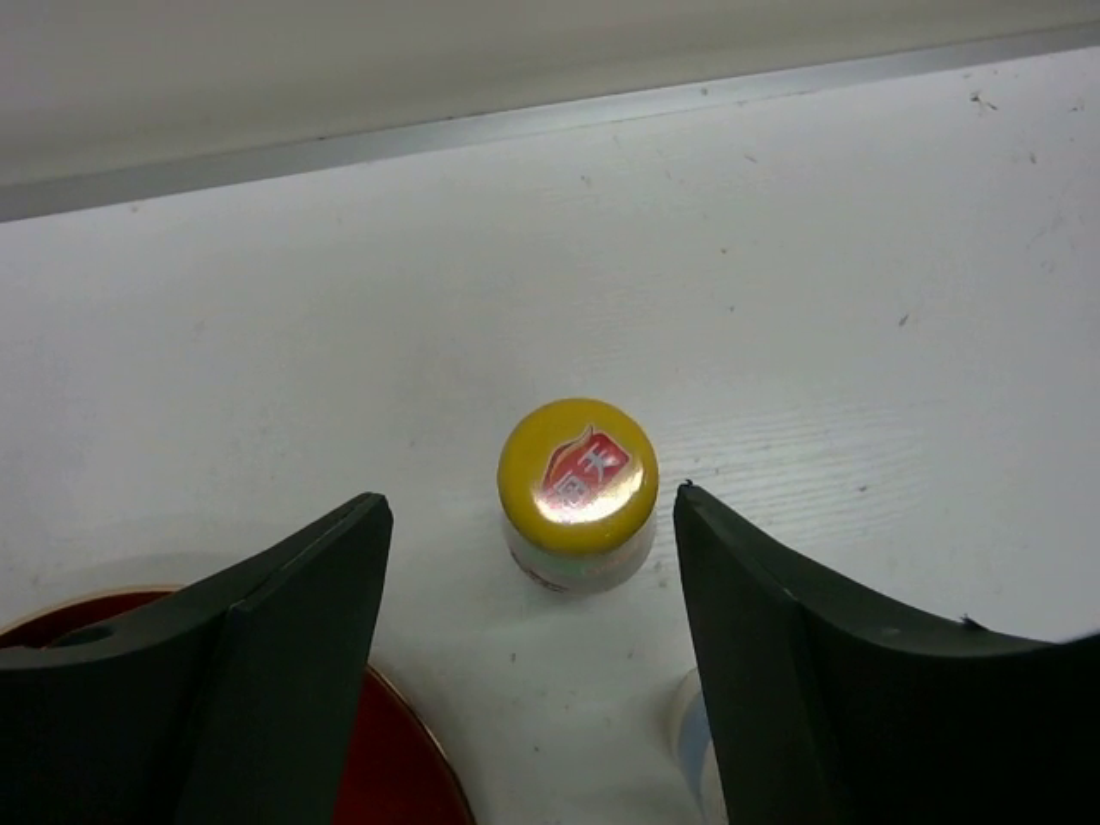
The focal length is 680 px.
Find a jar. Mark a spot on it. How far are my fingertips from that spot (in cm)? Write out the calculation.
Where the fingertips would meet: at (530, 506), depth: about 14.9 cm
Jar: at (578, 459), depth: about 13.8 cm
Forward = object depth - fingertip depth = 13.8 - 14.9 = -1.1 cm
Right of the fingertips: about 1.0 cm
Down from the fingertips: about -1.1 cm
Distance = sqrt(forward^2 + right^2 + down^2) = sqrt((-1.1)^2 + 1.0^2 + (-1.1)^2) = 1.8 cm
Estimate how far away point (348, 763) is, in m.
0.296
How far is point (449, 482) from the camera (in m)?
0.329
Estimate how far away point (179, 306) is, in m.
0.356
